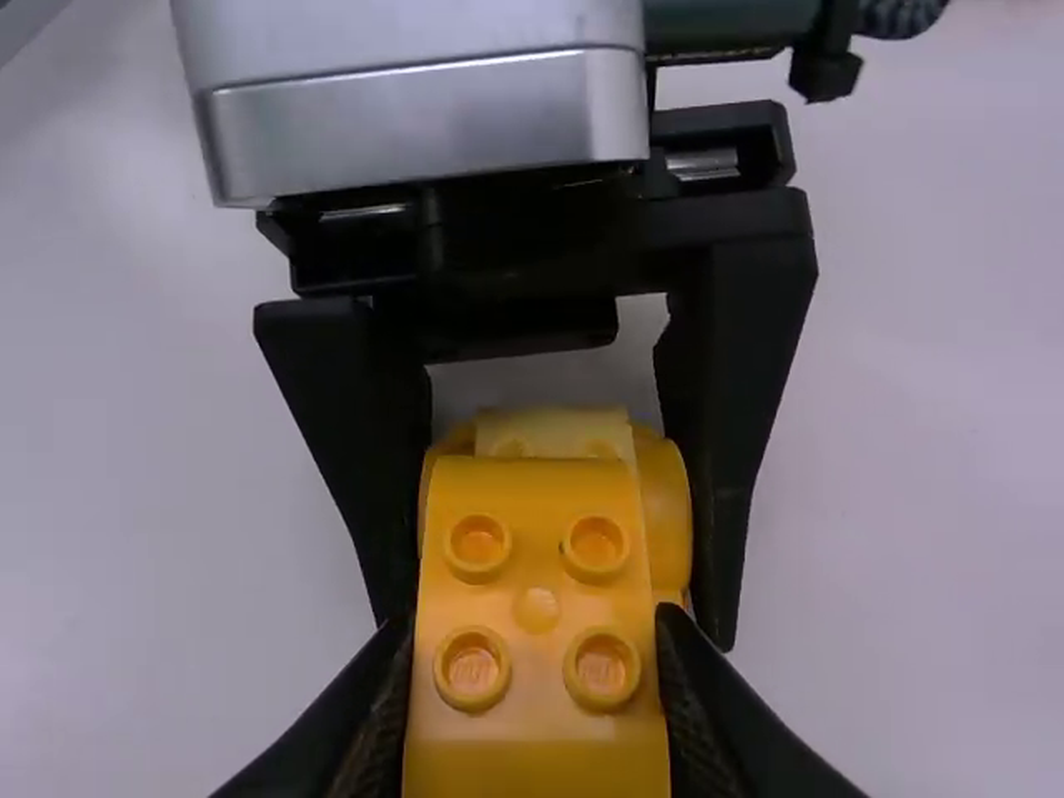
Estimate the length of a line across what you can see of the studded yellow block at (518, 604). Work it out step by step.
Real span: about 3.1 cm
Edges: (420, 598), (652, 613)
Apparent span = sqrt((652 - 420)^2 + (613 - 598)^2) = 232 px
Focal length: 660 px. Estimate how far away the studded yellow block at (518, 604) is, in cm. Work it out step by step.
Depth = focal length * real span / apparent span = 660 * 3.1 / 232 = 8.8 cm
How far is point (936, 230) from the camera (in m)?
0.234
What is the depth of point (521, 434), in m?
0.111
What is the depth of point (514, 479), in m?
0.099
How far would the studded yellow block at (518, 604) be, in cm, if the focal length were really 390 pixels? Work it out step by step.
Depth = focal length * real span / apparent span = 390 * 3.1 / 232 = 5.2 cm
